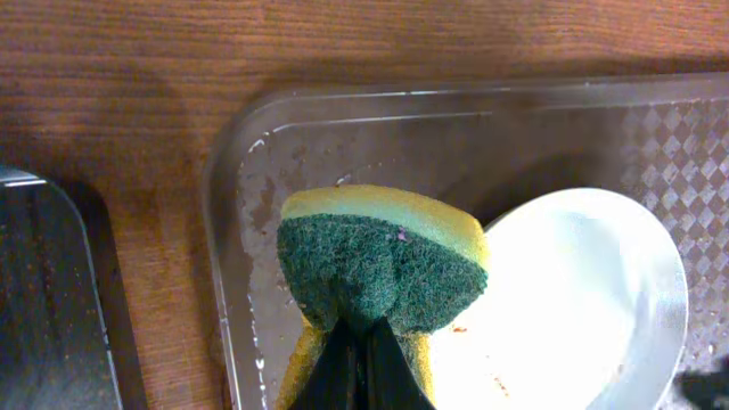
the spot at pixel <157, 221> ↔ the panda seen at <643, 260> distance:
panda not visible
the spot at pixel <484, 114> observed depth:
0.212 m
distance camera to the dirty plate seen at <581, 297>:
0.246 m
depth to the sponge:
0.085 m
